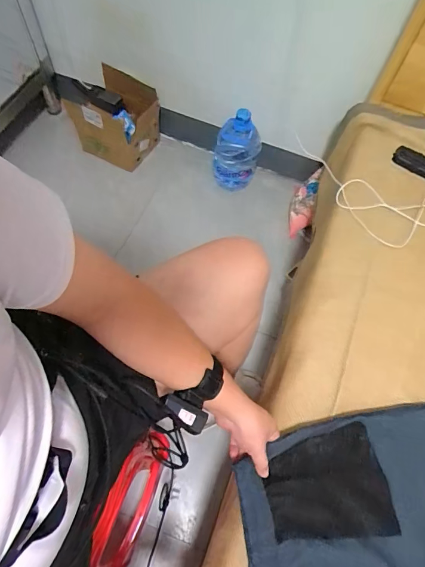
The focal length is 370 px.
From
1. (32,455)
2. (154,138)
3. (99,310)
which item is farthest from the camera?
(154,138)

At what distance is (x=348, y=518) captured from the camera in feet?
1.906

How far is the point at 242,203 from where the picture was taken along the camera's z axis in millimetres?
1343

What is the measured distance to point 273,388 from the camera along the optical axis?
71.7 centimetres

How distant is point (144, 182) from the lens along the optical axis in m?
1.355

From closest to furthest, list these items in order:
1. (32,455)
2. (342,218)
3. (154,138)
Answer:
(32,455) < (342,218) < (154,138)

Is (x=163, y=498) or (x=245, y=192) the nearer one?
(x=163, y=498)

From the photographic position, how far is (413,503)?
1.979 ft

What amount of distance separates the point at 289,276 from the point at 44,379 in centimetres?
93.1

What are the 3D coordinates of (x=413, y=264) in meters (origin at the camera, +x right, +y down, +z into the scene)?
(0.425, -0.041, 0.781)

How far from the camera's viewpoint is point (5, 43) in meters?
1.110

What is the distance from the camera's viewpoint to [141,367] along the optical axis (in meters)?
0.510

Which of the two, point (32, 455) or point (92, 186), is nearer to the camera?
point (32, 455)

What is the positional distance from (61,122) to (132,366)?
114.5cm

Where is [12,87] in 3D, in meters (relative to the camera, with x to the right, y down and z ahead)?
(-0.647, -0.635, 1.196)

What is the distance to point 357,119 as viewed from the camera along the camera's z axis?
3.157 ft

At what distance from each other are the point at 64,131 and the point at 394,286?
1201 millimetres

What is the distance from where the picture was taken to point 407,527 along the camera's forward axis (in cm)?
58.7

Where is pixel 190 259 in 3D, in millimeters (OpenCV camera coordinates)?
(-34, -38, 578)

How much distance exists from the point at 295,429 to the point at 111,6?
1.237 m

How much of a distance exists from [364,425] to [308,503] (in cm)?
16.4

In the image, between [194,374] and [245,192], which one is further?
[245,192]

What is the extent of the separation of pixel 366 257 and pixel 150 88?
3.110ft
